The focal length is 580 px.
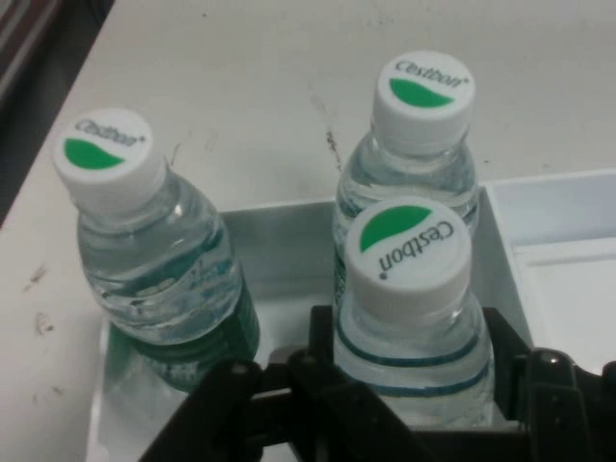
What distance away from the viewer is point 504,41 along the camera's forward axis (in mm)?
473

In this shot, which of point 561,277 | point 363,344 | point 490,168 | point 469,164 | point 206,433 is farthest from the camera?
point 490,168

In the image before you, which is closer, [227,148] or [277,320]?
[277,320]

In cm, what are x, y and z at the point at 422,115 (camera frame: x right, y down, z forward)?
(3.6, -3.6, 18.3)

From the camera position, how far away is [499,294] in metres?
0.29

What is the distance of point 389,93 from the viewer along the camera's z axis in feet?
0.62

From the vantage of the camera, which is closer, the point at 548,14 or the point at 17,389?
the point at 17,389

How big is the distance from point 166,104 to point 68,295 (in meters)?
0.17

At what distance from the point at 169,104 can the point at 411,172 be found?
30.5 cm

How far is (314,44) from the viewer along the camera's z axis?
488mm

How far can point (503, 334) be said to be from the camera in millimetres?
162

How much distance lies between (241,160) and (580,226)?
0.23 metres

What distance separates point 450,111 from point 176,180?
0.317 feet

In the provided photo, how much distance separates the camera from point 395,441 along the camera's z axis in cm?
9.7

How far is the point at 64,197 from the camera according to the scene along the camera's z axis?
417 millimetres

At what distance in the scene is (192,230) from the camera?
0.703ft

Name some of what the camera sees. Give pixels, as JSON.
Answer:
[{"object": "clear water bottle", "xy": [409, 260]}]

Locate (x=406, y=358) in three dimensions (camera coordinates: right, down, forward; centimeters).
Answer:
(2.6, 3.4, 15.6)
